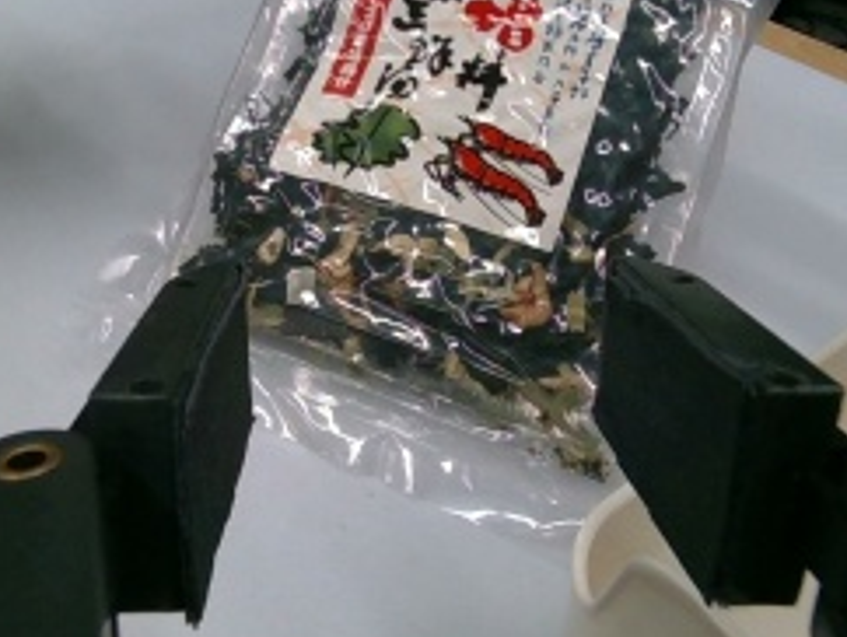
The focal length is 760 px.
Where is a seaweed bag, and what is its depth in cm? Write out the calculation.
Location: (477, 106)
Opposite edges: (256, 23), (699, 197)
Size in pixels = sqrt((699 - 256)**2 + (197 - 23)**2) = 476 px
Real size ~ 17.8 cm
Depth = focal length * real size / size in pixels = 760 * 17.8 / 476 = 28.4 cm
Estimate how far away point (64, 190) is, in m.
0.343
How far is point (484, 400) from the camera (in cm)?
24.6
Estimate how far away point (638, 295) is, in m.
0.092
